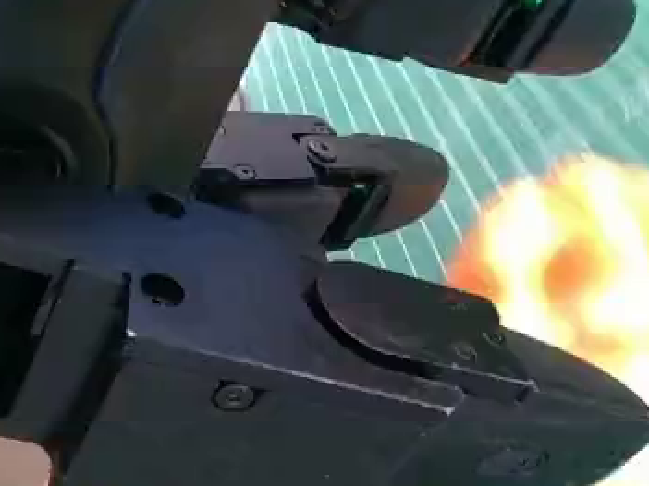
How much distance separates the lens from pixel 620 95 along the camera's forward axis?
23.0 centimetres

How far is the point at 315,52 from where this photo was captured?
1.121ft

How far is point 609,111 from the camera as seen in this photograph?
9.01 inches

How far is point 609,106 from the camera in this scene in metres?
0.230

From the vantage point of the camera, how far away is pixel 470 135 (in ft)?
0.844

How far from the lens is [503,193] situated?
235mm

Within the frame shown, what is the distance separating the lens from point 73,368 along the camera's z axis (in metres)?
0.063

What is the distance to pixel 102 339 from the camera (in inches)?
2.42

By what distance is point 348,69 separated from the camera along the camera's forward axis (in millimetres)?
320
